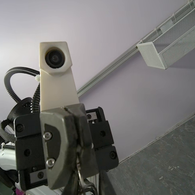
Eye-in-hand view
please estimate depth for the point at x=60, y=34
577 millimetres
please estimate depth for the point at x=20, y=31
566 millimetres
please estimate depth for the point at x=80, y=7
560 millimetres
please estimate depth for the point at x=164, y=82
647 millimetres
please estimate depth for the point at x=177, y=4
577 millimetres
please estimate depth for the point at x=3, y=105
631 millimetres
